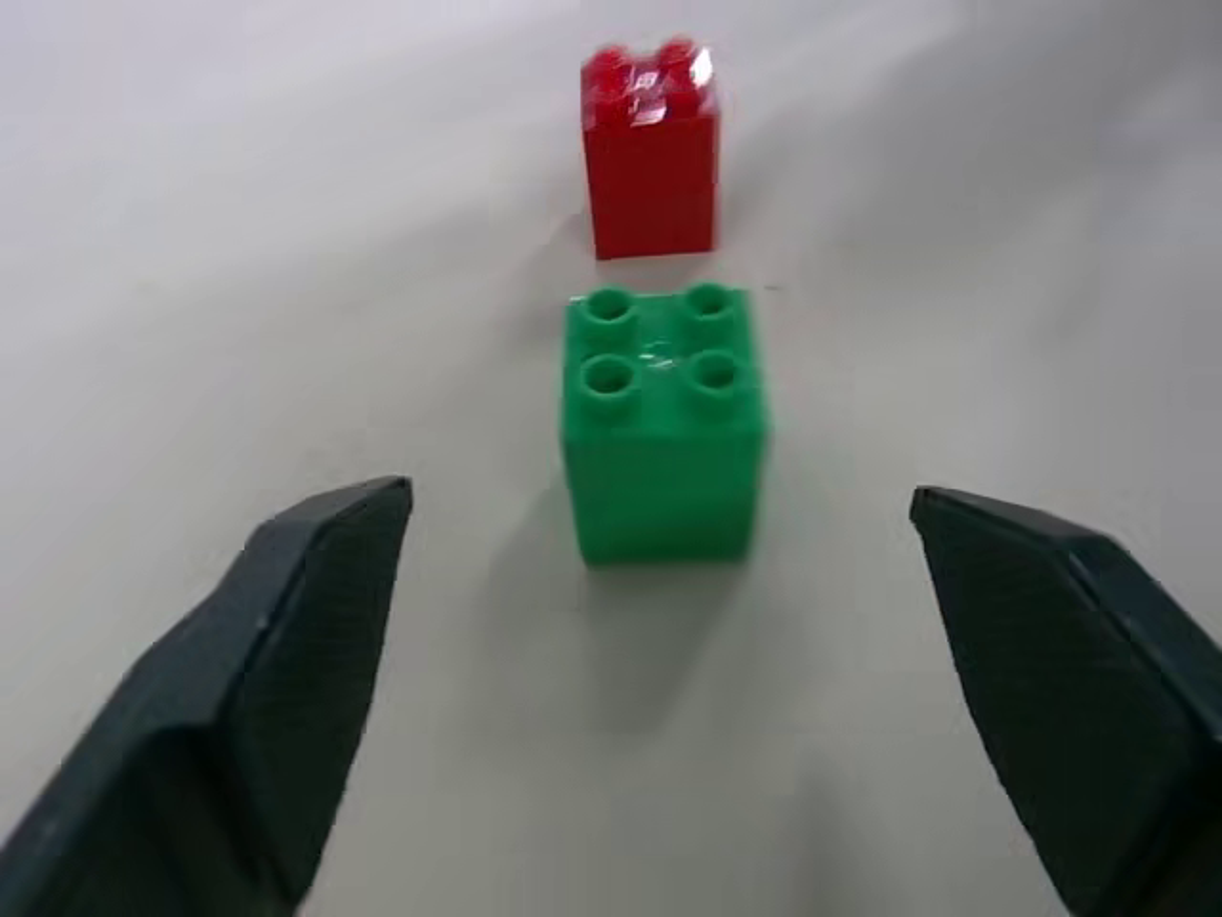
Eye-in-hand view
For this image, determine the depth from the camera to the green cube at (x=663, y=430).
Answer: The camera is 119 millimeters from the green cube at (x=663, y=430).
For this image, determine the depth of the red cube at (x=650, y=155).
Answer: The camera is 186 millimeters from the red cube at (x=650, y=155).
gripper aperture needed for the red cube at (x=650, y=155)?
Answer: Looks like 33 millimeters.
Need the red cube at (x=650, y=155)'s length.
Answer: About 51 millimeters.
